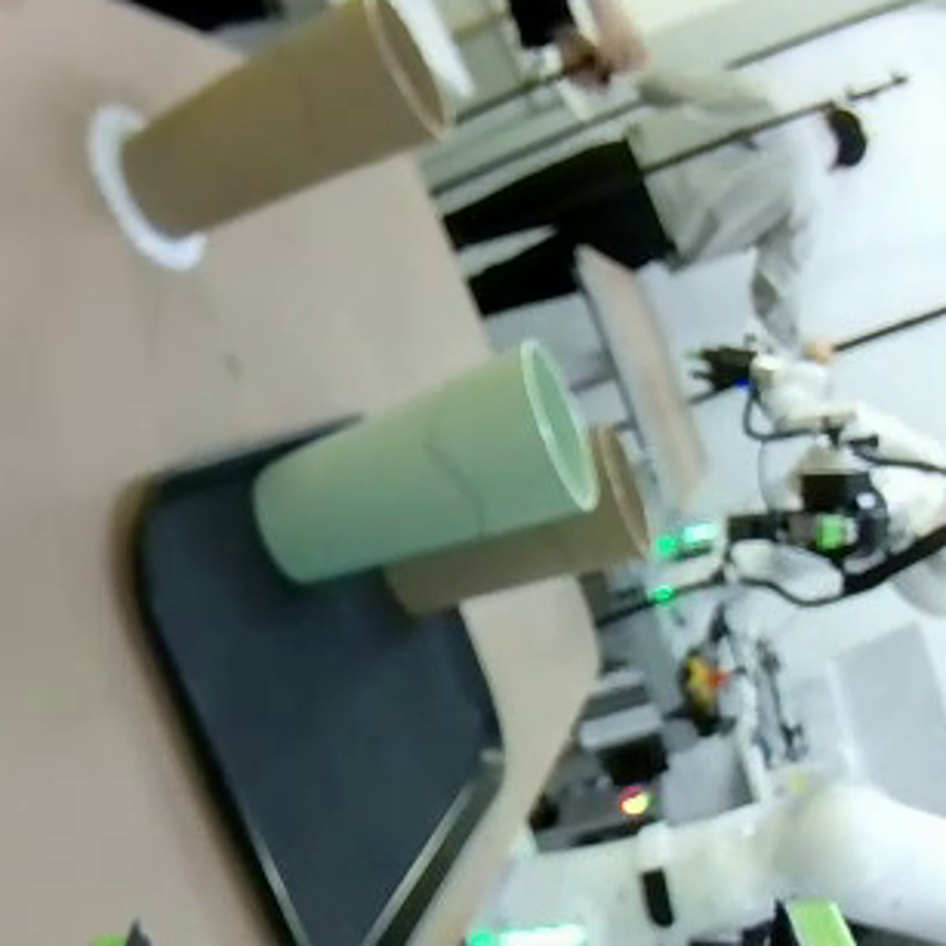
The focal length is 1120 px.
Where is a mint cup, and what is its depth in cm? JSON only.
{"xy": [485, 460], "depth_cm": 51.4}
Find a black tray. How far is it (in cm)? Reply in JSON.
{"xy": [334, 710], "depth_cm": 58.3}
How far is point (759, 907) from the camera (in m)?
0.951
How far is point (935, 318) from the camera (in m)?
3.830
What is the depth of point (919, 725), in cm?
228.3
